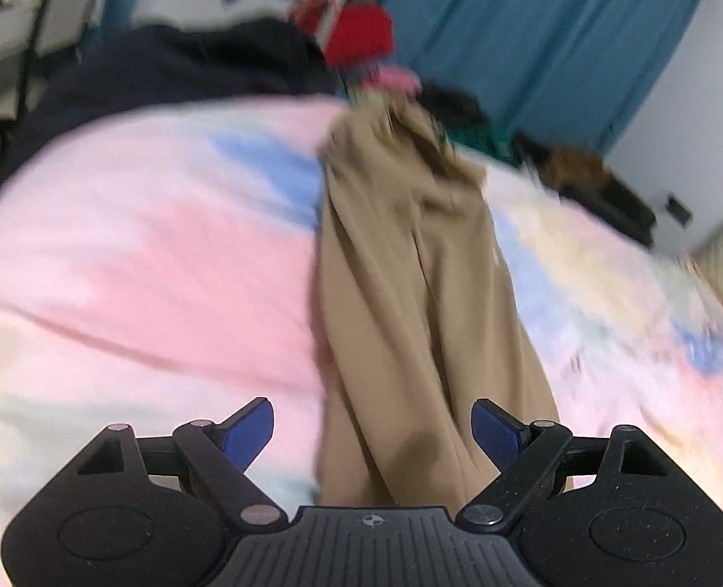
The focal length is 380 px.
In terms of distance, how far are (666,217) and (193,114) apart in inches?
81.80

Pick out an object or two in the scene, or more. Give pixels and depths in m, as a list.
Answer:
- pastel bedspread [141,244]: 0.251 m

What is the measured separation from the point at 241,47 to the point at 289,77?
0.107m

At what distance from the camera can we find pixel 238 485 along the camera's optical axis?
0.067 m

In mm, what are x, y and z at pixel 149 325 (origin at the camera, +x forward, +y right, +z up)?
(211, -133, -19)

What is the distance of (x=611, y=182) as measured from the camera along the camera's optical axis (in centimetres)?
163.0

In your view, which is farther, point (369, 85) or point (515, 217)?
point (369, 85)

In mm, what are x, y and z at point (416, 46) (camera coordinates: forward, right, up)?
(1407, 233, 1094)

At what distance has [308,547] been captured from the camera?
51mm

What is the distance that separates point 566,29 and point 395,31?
90.3 cm

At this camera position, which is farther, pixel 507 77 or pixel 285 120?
pixel 507 77

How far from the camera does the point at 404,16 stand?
4.284ft

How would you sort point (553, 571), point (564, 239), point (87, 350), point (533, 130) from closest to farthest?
point (553, 571)
point (87, 350)
point (564, 239)
point (533, 130)

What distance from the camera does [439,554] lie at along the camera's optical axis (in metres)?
0.049

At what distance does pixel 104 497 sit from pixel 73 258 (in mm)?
218

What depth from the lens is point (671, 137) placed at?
1.443m

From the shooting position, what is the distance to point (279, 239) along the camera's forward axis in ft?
1.115

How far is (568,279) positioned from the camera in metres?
0.572
